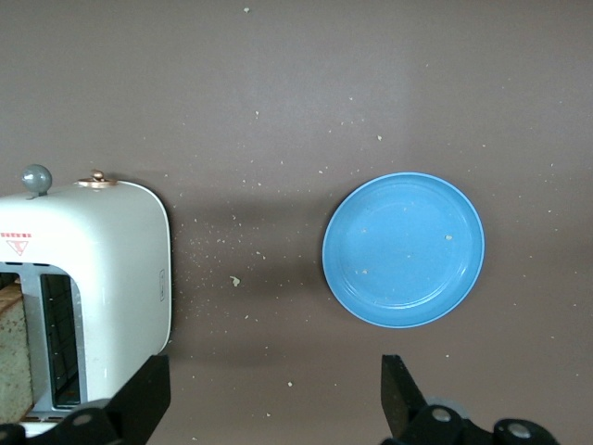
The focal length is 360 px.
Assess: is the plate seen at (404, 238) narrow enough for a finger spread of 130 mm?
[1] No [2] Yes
1
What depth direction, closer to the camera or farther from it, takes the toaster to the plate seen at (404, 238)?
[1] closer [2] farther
2
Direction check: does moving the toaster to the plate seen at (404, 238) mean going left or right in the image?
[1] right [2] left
1
